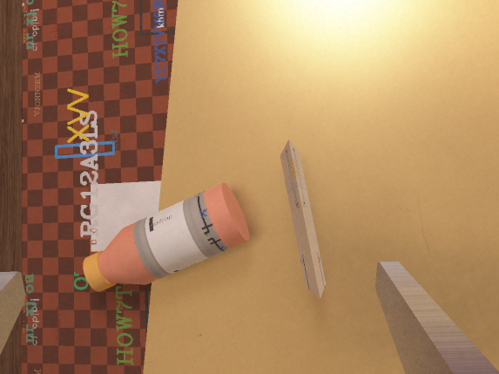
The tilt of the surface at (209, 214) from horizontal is 8 degrees.
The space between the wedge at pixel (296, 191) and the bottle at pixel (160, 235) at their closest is 4 centimetres.
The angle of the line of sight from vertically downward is 11 degrees.
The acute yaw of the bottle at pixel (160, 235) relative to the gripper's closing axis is 22 degrees.
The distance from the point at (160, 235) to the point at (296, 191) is 11 centimetres.
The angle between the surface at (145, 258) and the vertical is 73 degrees.
